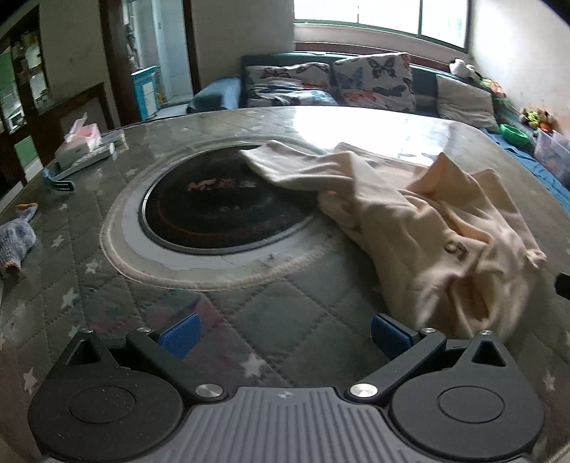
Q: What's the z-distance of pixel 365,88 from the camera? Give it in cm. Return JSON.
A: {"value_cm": 162.6}
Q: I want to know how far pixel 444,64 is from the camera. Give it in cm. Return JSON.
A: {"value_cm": 174.5}
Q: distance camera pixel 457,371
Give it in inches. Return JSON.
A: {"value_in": 2.4}
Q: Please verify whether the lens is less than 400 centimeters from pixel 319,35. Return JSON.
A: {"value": true}
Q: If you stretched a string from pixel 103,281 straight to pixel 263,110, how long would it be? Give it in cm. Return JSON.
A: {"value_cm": 49.7}
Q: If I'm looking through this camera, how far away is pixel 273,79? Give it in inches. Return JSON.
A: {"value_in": 63.0}
